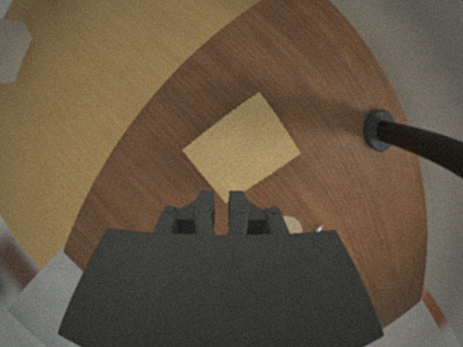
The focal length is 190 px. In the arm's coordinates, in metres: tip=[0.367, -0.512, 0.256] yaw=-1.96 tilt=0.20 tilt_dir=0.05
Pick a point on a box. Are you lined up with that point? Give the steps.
Box: pixel (242, 148)
Going straight down, the gripper lands at: (232, 146)
Error right in the picture ≈ 0.015 m
Error up in the picture ≈ -0.003 m
Picture right, in the arm's axes = (cos(yaw), sin(yaw)) = (cos(-1.96), sin(-1.96)) = (-0.379, -0.925)
Picture up, in the arm's axes = (-sin(yaw), cos(yaw)) = (0.925, -0.379)
Move = error right * picture right + error up * picture up = 0.015 * (-0.379, -0.925) + (-0.003) * (0.925, -0.379) = (-0.008, -0.013) m
Target = tip + move = (0.367, -0.512) + (-0.008, -0.013) = (0.359, -0.525) m
Length of the move = sqrt((-0.008)^2 + (-0.013)^2) = 0.015 m
Lined up (within 0.02 m)? 0.015 < 0.02, so yes
